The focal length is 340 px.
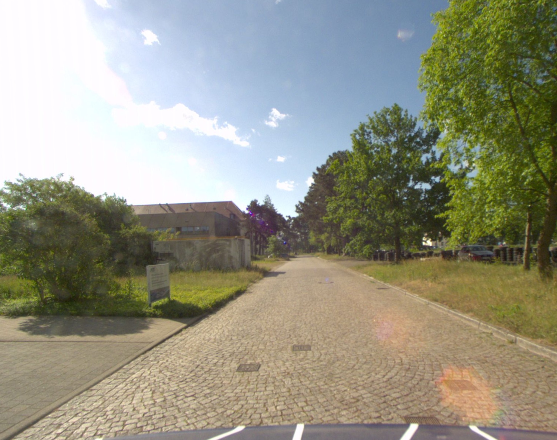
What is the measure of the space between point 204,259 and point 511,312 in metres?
19.7

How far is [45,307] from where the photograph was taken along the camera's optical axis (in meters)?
9.97

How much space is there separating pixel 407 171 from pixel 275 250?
145 ft

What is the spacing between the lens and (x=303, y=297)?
12.3 metres

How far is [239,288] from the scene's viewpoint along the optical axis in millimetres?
14341

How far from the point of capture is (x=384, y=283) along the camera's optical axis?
46.2 ft

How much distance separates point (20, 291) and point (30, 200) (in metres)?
15.5

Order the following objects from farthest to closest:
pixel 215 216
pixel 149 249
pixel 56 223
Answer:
pixel 215 216, pixel 149 249, pixel 56 223

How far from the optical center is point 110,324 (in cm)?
805

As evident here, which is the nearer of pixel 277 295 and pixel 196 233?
pixel 277 295

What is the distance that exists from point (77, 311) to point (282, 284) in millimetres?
9372

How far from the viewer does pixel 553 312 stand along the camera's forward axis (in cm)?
599

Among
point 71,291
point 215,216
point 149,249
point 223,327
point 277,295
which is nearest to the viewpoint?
point 223,327

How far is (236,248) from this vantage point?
23.2 metres

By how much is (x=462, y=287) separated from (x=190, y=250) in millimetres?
18060

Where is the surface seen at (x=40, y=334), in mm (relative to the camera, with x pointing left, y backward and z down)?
(5012, -7291, 2442)

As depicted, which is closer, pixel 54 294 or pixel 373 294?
pixel 54 294

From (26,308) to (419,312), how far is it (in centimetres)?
1108

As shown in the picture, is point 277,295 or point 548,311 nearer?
point 548,311

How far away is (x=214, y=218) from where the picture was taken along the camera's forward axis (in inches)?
2722

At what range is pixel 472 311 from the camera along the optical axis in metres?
7.32

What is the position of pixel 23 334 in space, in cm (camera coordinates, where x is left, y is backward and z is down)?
(533, -726, 243)

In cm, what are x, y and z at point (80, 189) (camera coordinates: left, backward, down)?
(1393, -2538, -201)
